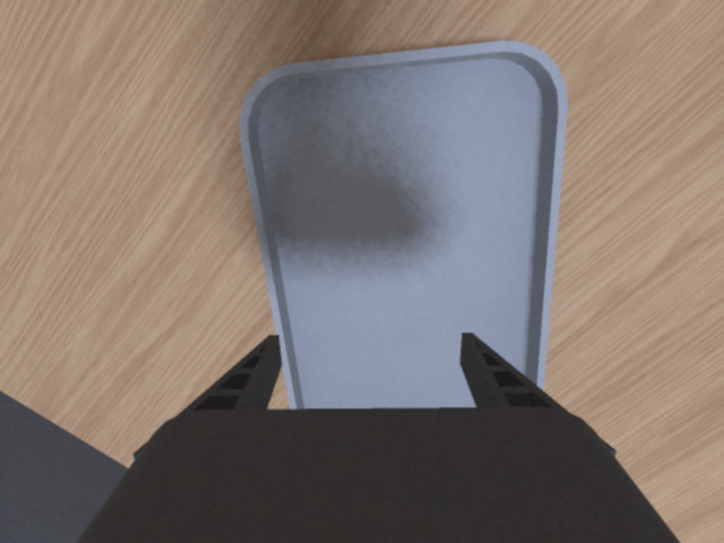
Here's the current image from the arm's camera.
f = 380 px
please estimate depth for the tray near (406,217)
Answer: Estimated at 22.4 cm.
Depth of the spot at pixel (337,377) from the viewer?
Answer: The depth is 26.3 cm.
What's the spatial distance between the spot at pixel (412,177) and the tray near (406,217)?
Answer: Roughly 2.3 cm in a straight line.
